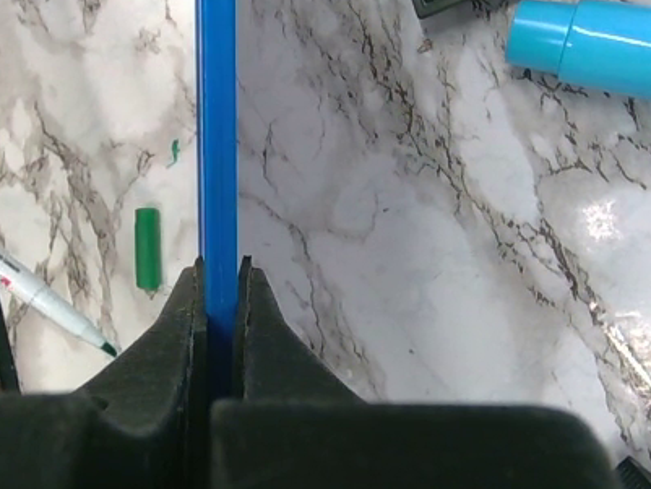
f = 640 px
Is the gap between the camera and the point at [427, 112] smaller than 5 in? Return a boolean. False
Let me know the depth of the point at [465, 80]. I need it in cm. The camera is 27.2 cm from the point at [465, 80].
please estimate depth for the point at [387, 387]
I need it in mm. Its depth is about 301 mm.
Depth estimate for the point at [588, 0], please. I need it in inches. It's 9.2 in away.
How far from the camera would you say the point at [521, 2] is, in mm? The point at [521, 2] sits about 241 mm away.
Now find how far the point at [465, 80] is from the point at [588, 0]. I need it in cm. Estimated: 5.6 cm.
